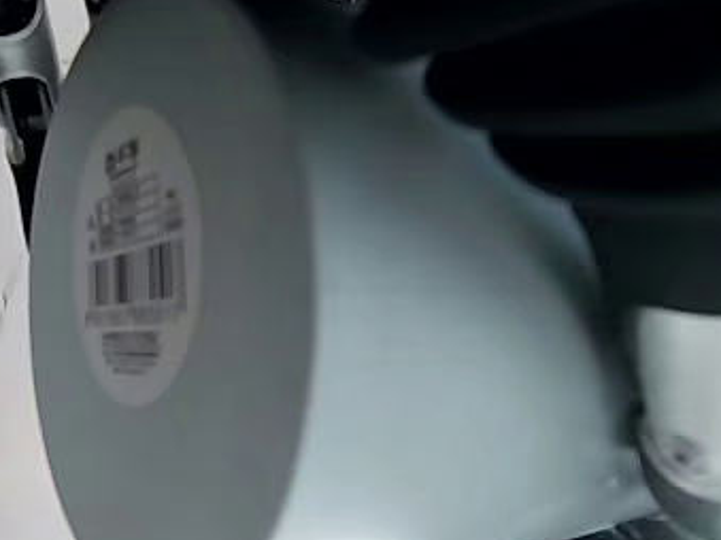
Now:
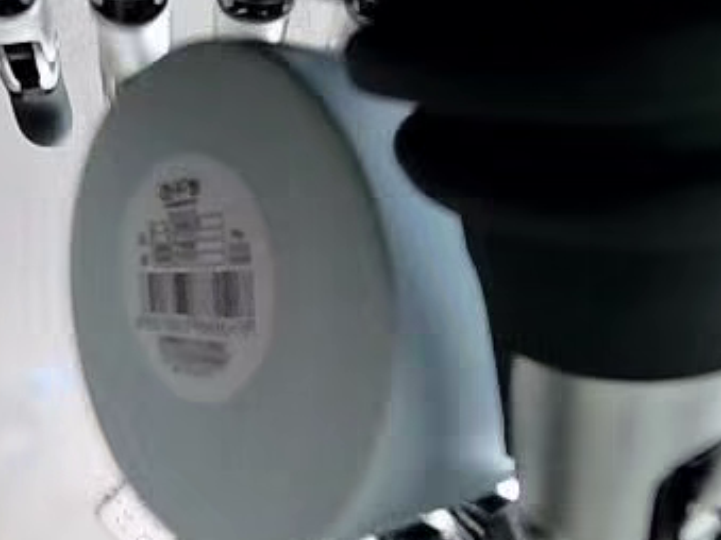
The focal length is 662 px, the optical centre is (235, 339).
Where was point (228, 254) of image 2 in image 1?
moved
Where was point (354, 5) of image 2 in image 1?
on the gripper
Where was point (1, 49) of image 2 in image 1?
on the gripper
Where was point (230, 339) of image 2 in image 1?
moved
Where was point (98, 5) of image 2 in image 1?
on the gripper
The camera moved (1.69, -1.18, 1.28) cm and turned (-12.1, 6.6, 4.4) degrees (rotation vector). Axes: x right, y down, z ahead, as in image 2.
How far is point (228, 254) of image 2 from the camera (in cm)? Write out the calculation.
Same point in image 1: it moved, so can't triangulate
Depth ≈ 11.2 cm
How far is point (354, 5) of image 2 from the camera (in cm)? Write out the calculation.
Same point in image 1: it moves with the camera, so can't triangulate
Depth ≈ 5.9 cm
